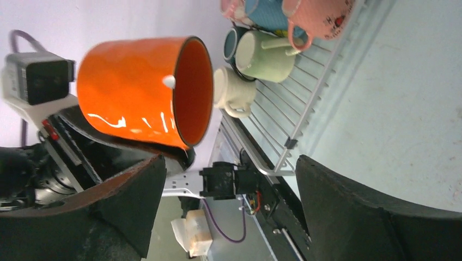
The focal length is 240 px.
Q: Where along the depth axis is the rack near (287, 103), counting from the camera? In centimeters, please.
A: 53
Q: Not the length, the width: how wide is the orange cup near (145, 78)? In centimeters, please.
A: 11
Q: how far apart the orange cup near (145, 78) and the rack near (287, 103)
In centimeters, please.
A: 40
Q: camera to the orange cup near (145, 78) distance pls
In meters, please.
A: 0.17
